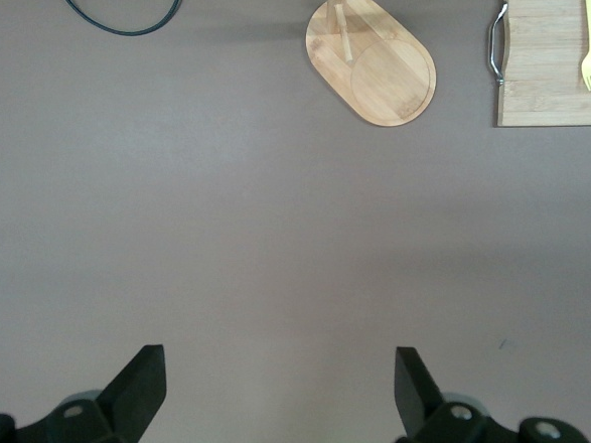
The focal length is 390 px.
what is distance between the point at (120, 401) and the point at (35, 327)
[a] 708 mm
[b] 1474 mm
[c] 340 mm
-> a
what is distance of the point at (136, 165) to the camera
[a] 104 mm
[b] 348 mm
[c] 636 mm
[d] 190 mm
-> c
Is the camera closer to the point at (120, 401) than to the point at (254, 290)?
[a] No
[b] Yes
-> b
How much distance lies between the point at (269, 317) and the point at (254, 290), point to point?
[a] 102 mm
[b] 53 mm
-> b
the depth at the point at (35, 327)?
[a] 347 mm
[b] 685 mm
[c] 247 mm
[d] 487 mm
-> b
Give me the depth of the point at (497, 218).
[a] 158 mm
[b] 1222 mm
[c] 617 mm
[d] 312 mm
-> c
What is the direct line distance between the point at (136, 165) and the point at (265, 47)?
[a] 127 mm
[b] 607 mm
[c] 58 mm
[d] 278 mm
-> d
